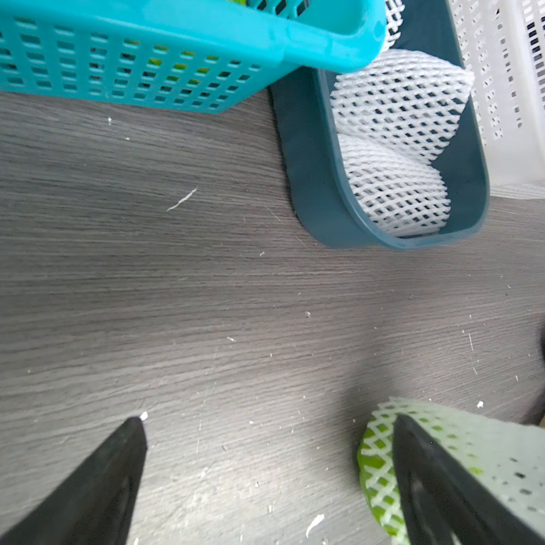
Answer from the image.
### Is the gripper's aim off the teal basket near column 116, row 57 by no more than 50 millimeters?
No

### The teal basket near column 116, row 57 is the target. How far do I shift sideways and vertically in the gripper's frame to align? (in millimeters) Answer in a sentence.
The sideways and vertical offset from the gripper's axis to the teal basket near column 116, row 57 is 59 millimeters left and 102 millimeters up.

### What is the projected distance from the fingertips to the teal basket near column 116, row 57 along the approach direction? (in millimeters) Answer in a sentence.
Measured along the approach axis, the fingertips are short of the teal basket near column 116, row 57 by 82 millimeters.

